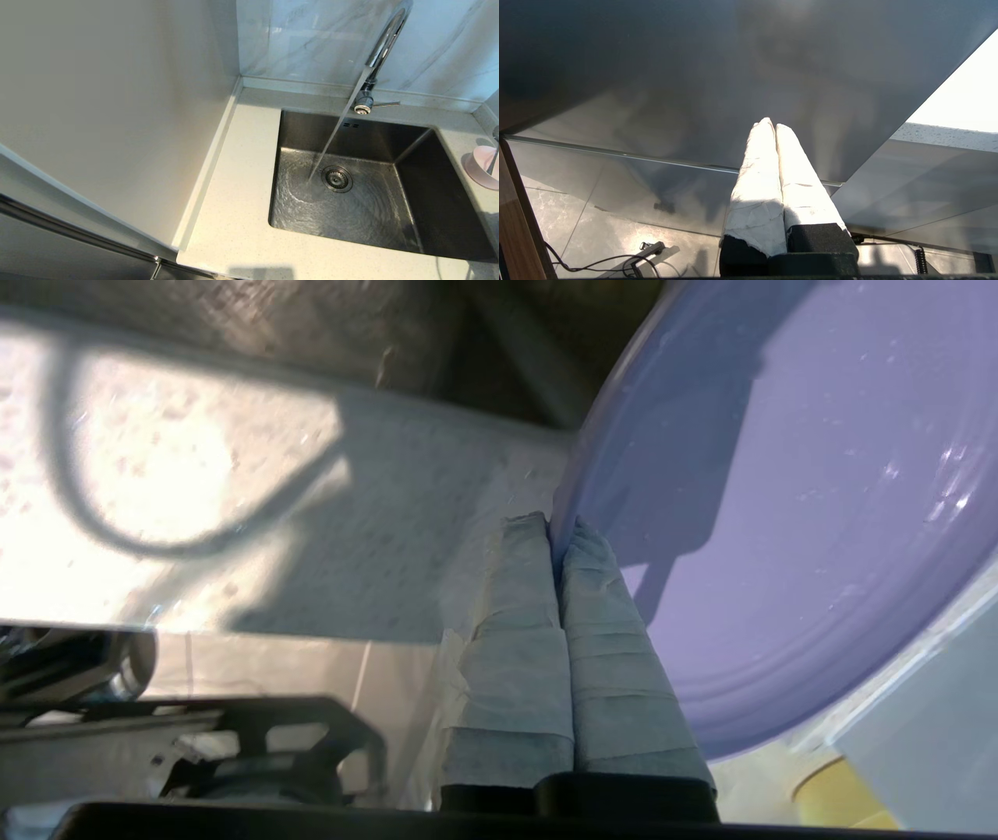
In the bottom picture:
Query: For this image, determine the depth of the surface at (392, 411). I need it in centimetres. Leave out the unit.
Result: 15.8
